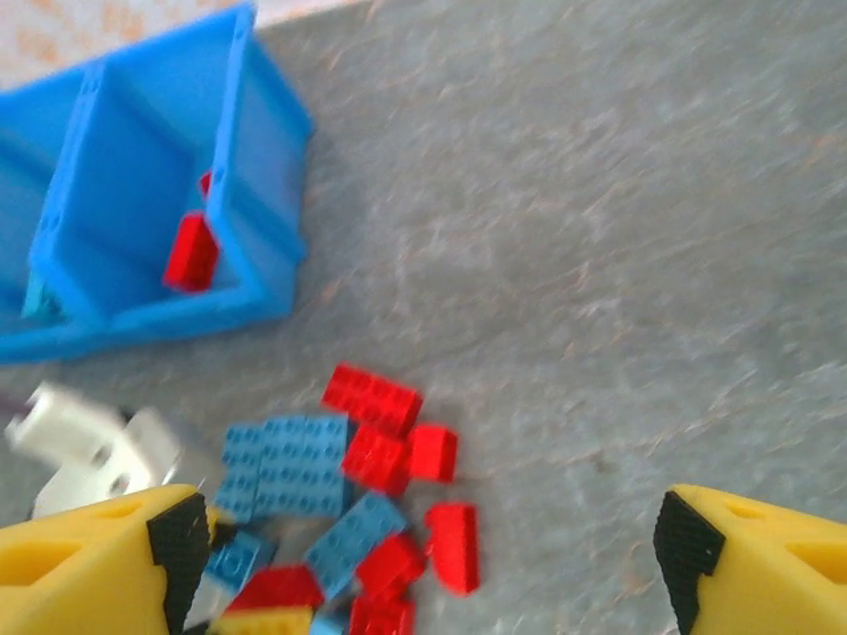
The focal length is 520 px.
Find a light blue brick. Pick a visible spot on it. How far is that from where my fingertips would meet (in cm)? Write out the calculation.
Where the fingertips would meet: at (430, 507), depth ≈ 9.3 cm
Light blue brick: at (372, 519), depth ≈ 31.6 cm
Ahead = object depth - fingertip depth = 31.6 - 9.3 = 22.3 cm
Right of the fingertips ≈ -3.5 cm
Down from the fingertips ≈ 9.1 cm
Straight-line distance = √(ahead² + right² + down²) = √(22.3² + (-3.5)² + 9.1²) = 24.3 cm
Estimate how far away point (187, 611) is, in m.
0.087
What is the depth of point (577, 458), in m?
0.312
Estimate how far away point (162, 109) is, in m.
0.481
